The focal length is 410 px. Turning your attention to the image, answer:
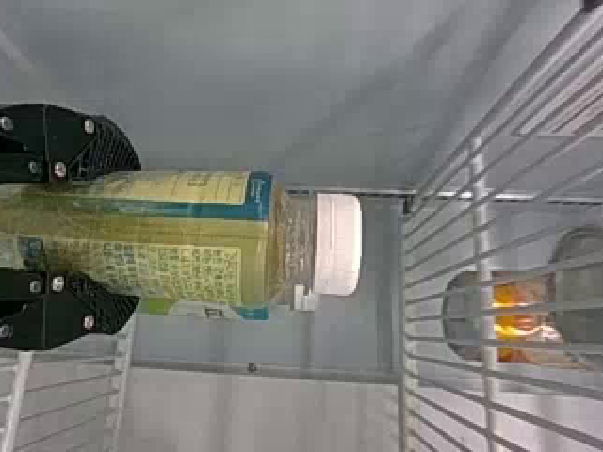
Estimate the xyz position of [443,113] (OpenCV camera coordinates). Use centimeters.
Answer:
(9.6, -7.6, 28.5)

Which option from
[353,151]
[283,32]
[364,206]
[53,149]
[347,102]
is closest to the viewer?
[53,149]

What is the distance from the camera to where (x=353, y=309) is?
17.49 inches

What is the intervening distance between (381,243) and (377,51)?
0.265 m

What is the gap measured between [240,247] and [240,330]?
0.320 m

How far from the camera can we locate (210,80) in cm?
25.2

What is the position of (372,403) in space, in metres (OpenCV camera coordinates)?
(0.068, 0.173, 0.404)

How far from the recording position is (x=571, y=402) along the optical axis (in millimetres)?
407

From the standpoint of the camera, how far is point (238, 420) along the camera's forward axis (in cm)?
39.5

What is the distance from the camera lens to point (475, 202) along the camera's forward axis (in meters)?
0.274

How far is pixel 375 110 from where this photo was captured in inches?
11.14

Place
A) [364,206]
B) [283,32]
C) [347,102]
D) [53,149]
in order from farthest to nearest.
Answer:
[364,206] > [347,102] > [283,32] > [53,149]

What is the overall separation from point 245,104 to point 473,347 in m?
0.221

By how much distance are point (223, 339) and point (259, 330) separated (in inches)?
1.54

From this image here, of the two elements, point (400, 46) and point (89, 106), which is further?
point (89, 106)

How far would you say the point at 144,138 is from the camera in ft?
1.086

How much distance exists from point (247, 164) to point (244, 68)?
0.145m

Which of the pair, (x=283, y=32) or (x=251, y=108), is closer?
(x=283, y=32)

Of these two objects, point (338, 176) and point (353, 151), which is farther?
point (338, 176)

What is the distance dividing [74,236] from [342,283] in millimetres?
96

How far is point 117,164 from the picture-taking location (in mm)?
165

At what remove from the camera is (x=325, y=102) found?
27.6cm

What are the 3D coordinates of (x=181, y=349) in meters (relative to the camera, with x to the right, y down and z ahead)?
(-0.127, 0.131, 0.424)
